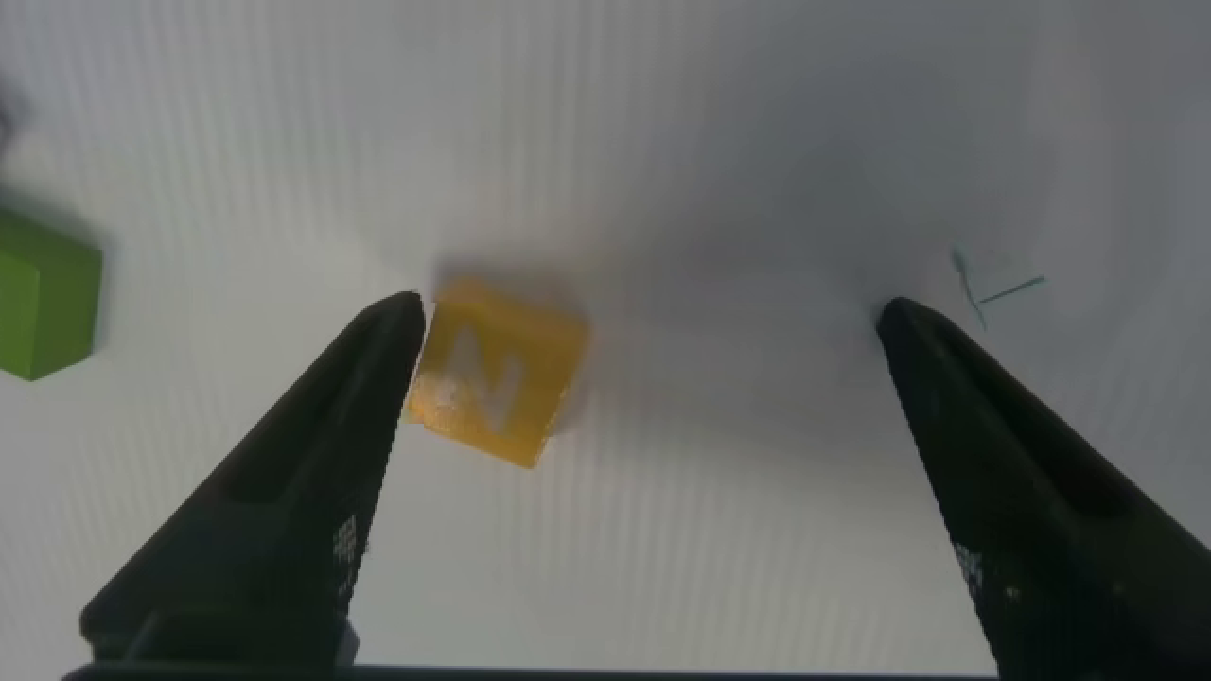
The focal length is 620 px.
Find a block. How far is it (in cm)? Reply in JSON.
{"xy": [502, 352], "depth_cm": 11.8}
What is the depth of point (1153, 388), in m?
0.124
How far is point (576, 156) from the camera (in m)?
0.120
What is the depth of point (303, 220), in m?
0.130
